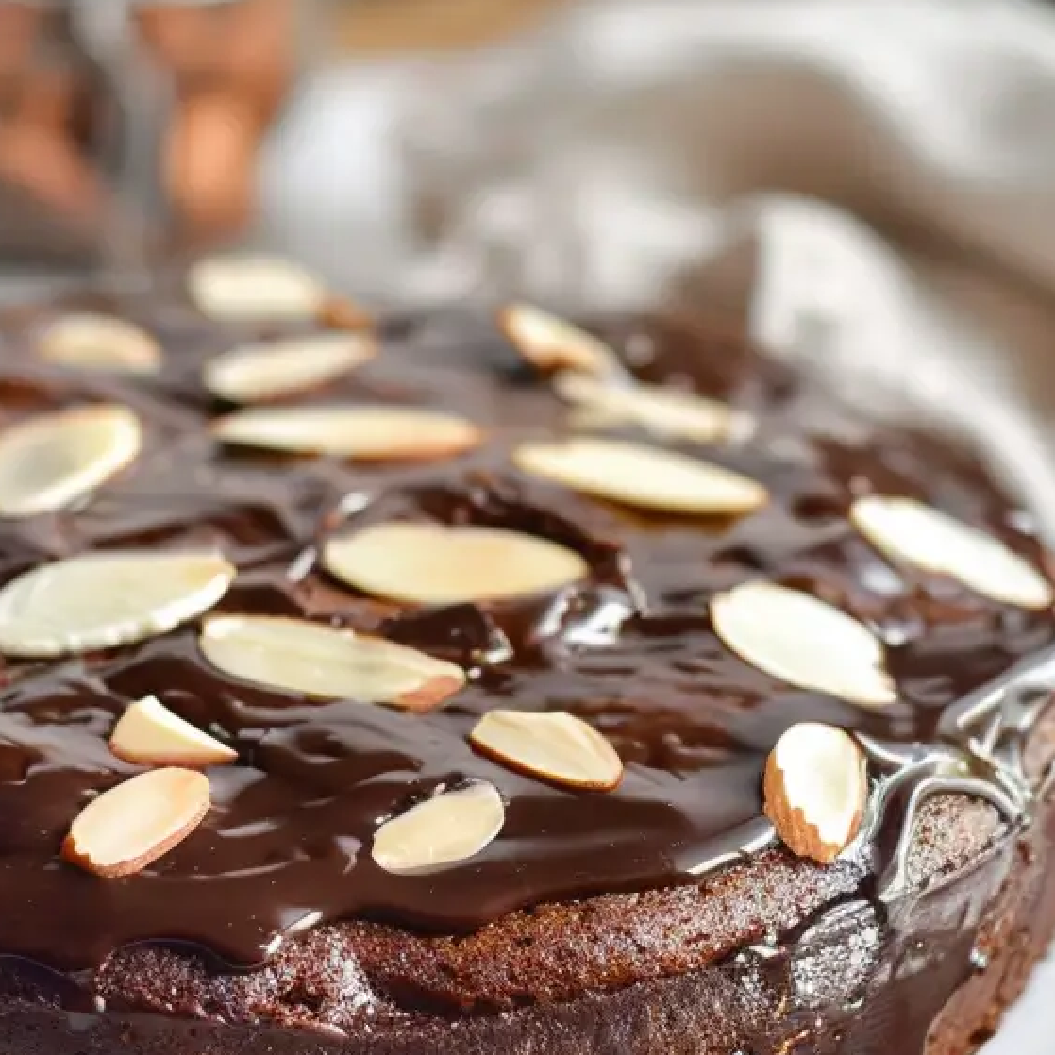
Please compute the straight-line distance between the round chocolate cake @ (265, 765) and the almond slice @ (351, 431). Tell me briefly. Around 7.8 centimetres, point to point.
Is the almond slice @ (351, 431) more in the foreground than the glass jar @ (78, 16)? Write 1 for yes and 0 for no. 1
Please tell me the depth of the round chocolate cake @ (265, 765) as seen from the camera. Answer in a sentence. I'd estimate 42.8 centimetres.
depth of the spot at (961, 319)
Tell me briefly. 59.4 centimetres from the camera.
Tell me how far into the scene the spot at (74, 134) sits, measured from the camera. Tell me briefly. 64.1 centimetres, roughly.
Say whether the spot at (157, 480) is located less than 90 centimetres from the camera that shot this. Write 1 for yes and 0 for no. 1
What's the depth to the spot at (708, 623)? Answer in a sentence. The camera is 45.5 centimetres from the spot at (708, 623).
